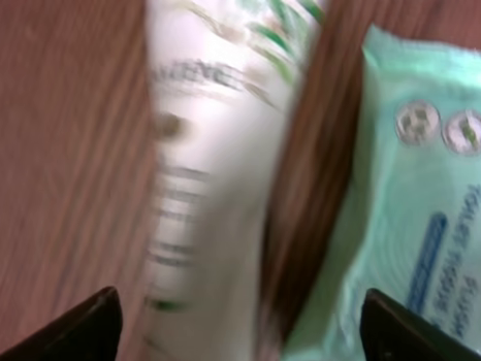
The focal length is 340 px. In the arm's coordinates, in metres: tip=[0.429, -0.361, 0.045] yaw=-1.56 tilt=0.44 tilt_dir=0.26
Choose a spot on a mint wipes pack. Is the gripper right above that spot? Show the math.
Mint wipes pack: at (452, 212)
Spot straight below the gripper: (252, 266)
Offset right in the image ≈ 0.067 m
Offset up in the image ≈ 0.025 m
Image right, in the arm's axes = (cos(yaw), sin(yaw)) = (cos(-1.56), sin(-1.56)) = (0.011, -1.000)
Image up, in the arm's axes = (-sin(yaw), cos(yaw)) = (1.000, 0.011)
Move = offset right × image right + offset up × image up = 0.067 × (0.011, -1.000) + 0.025 × (1.000, 0.011) = (0.026, -0.067) m
Target = tip + move = (0.429, -0.361) + (0.026, -0.067) = (0.455, -0.428) m
Length of the move = √(0.026² + (-0.067)²) = 0.072 m
Lined up (within 0.02 m)? 0.072 ≥ 0.02, so no
